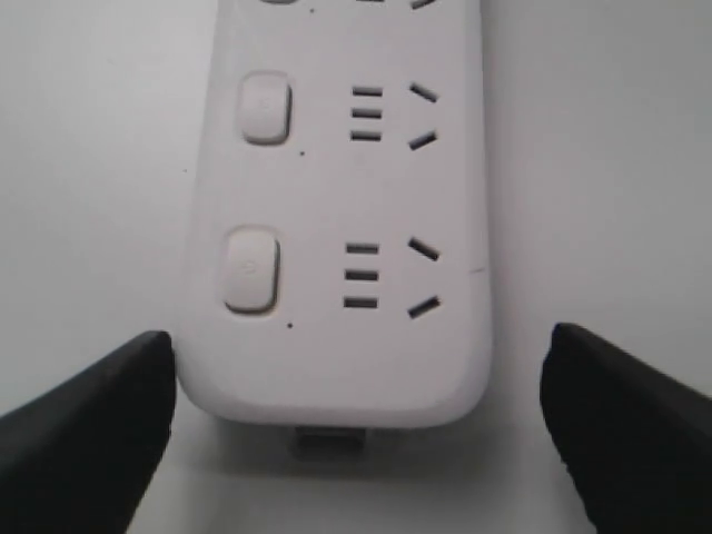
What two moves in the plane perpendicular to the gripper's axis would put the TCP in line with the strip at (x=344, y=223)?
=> 0.2 inches to the left and 1.2 inches up
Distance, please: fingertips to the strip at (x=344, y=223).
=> approx. 1.5 inches
